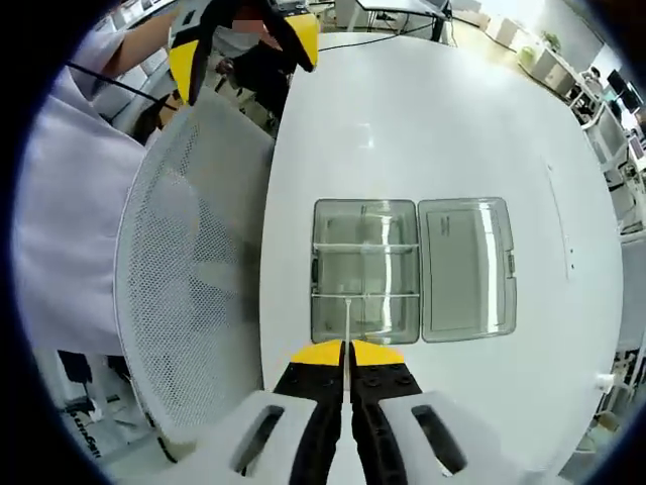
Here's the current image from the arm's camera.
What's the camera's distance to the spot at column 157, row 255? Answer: The distance between the camera and the spot at column 157, row 255 comes out to 18 centimetres.
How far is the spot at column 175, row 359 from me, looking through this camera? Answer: Seen from the camera, the spot at column 175, row 359 lies at a depth of 15 centimetres.
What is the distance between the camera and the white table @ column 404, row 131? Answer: In camera coordinates, the white table @ column 404, row 131 has a depth of 31 centimetres.
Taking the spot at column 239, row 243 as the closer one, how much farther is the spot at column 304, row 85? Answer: The spot at column 304, row 85 is farther from the camera than the spot at column 239, row 243 by 6 centimetres.
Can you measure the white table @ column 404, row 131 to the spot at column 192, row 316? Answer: The direct distance between the white table @ column 404, row 131 and the spot at column 192, row 316 works out to 41 centimetres.
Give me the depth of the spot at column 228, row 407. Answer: The spot at column 228, row 407 appears at a camera distance of 18 centimetres.
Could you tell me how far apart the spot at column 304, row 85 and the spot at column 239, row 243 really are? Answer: As the crow flies, the spot at column 304, row 85 to the spot at column 239, row 243 is 34 centimetres.
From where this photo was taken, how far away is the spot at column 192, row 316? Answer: The spot at column 192, row 316 sits 20 centimetres from the camera.
